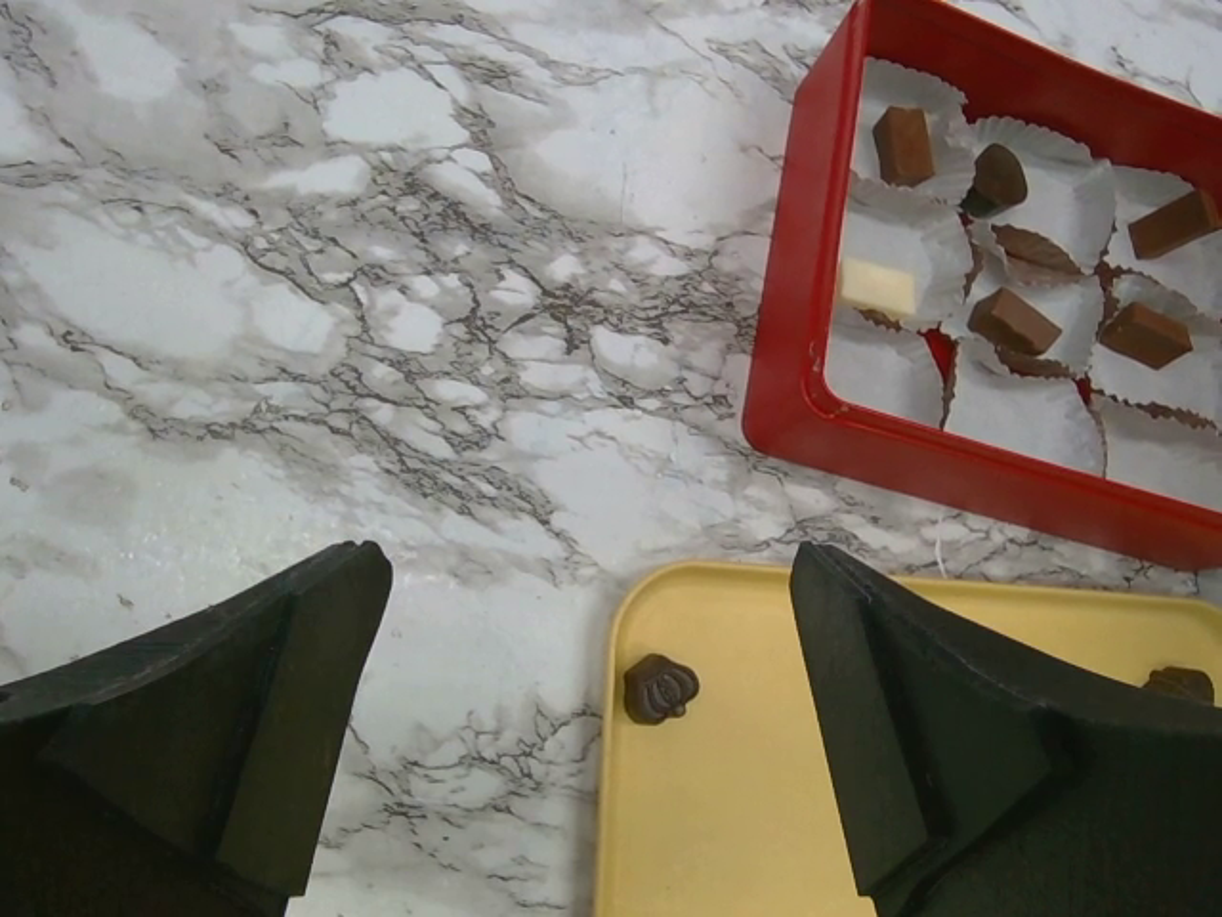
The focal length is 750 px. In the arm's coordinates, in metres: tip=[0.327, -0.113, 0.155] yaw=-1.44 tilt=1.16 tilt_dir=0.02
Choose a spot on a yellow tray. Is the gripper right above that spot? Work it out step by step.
Yellow tray: at (766, 843)
Going straight down, the gripper lands at: (505, 615)
Gap right in the picture ≈ 0.101 m
Gap up in the picture ≈ -0.083 m
Picture right, in the arm's axes = (cos(yaw), sin(yaw)) = (cos(-1.44), sin(-1.44)) = (0.130, -0.991)
Picture up, in the arm's axes = (-sin(yaw), cos(yaw)) = (0.991, 0.130)
Move = gap right · picture right + gap up · picture up = 0.101 · (0.130, -0.991) + (-0.083) · (0.991, 0.130) = (-0.069, -0.111) m
New position = tip + move = (0.327, -0.113) + (-0.069, -0.111) = (0.258, -0.224) m
Length of the move = √((-0.069)² + (-0.111)²) = 0.131 m
Lined up (within 0.02 m)? 0.131 ≥ 0.02, so no
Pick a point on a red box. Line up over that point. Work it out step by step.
Red box: at (898, 447)
Going straight down, the gripper lands at: (505, 615)
Gap right in the picture ≈ 0.139 m
Gap up in the picture ≈ 0.060 m
Picture right, in the arm's axes = (cos(yaw), sin(yaw)) = (cos(-1.44), sin(-1.44)) = (0.130, -0.991)
Picture up, in the arm's axes = (-sin(yaw), cos(yaw)) = (0.991, 0.130)
Move = gap right · picture right + gap up · picture up = 0.139 · (0.130, -0.991) + 0.060 · (0.991, 0.130) = (0.078, -0.130) m
New position = tip + move = (0.327, -0.113) + (0.078, -0.130) = (0.405, -0.243) m
Length of the move = √(0.078² + (-0.130)²) = 0.152 m
Lined up already (within 0.02 m)? 0.152 ≥ 0.02, so no
